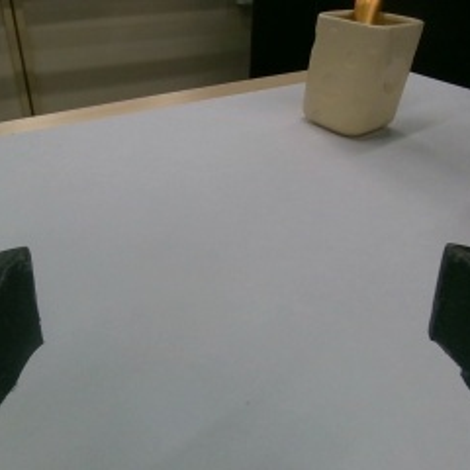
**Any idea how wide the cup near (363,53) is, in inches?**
3.8

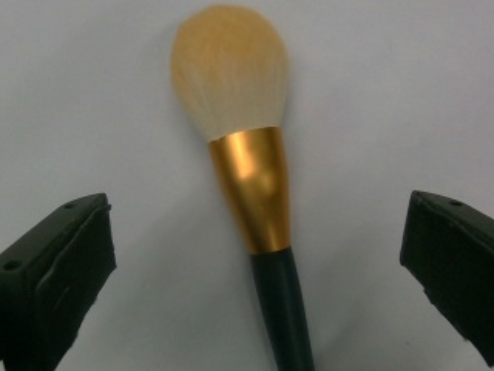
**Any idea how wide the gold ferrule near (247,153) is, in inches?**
0.9

